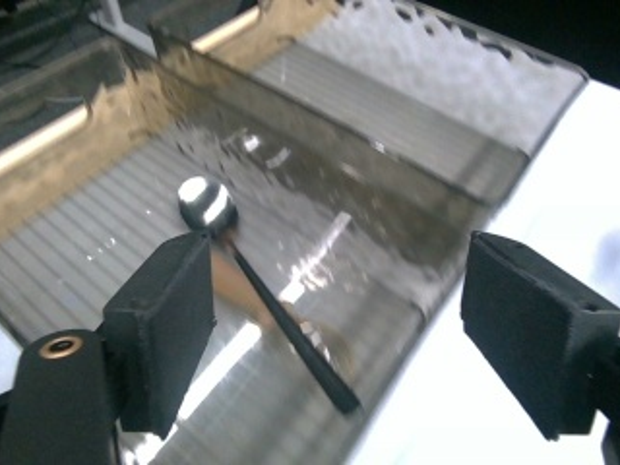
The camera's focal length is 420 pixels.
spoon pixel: (206, 204)
